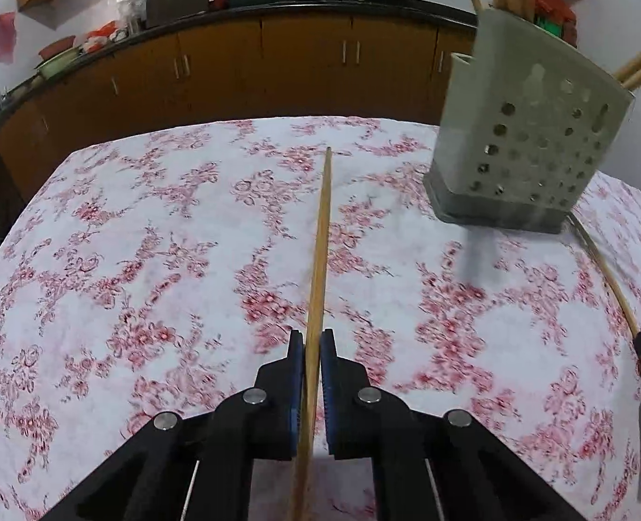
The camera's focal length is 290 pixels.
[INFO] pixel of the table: (x=124, y=243)
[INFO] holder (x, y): (x=524, y=134)
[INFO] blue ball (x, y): no blue ball in view
